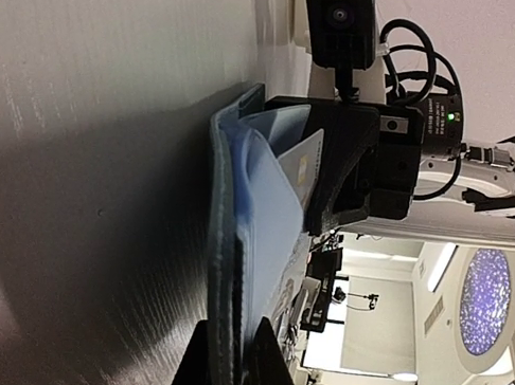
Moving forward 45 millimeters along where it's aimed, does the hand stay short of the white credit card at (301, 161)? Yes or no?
Yes.
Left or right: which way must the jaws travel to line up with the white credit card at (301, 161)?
Right.
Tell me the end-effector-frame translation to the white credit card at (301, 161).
28 millimeters right / 22 millimeters up / 65 millimeters forward.
